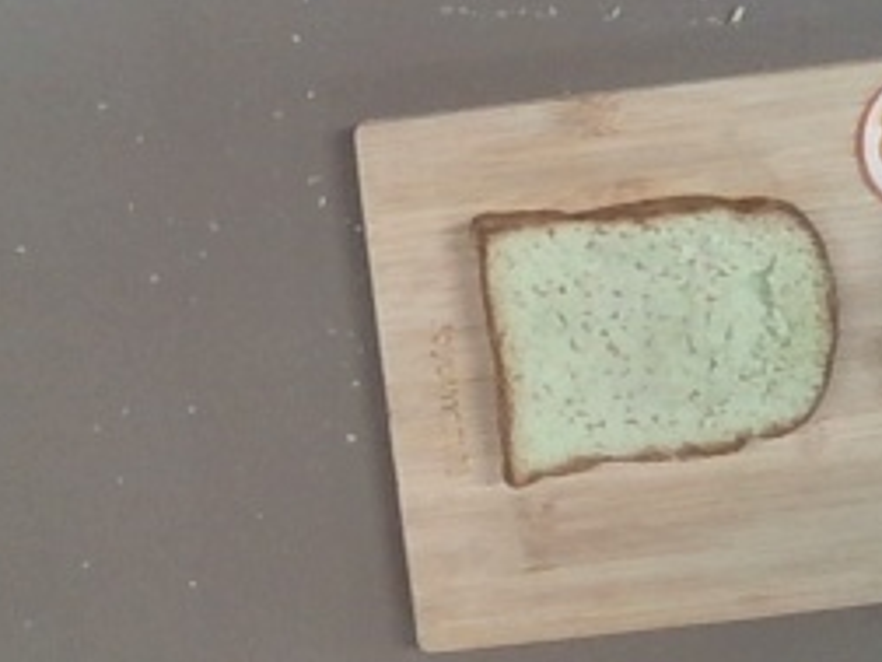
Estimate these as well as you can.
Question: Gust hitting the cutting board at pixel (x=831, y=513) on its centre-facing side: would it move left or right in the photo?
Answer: right

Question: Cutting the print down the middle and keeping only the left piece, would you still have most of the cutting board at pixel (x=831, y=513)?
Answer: no

